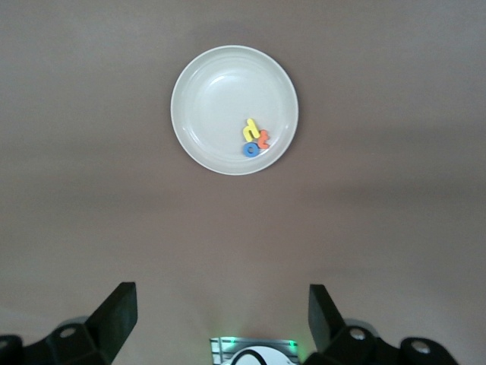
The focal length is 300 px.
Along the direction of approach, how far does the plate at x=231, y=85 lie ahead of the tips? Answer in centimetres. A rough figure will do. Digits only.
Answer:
32
